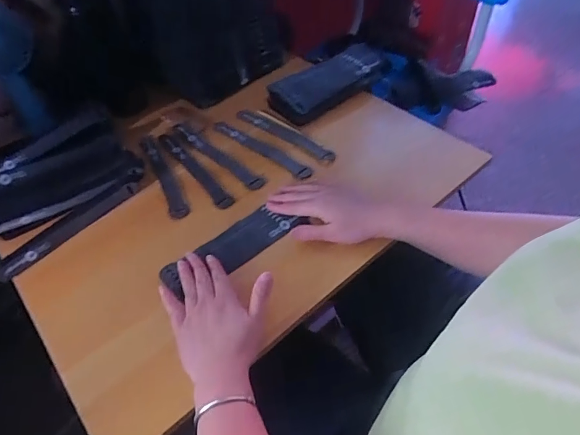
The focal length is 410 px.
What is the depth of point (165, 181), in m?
0.584
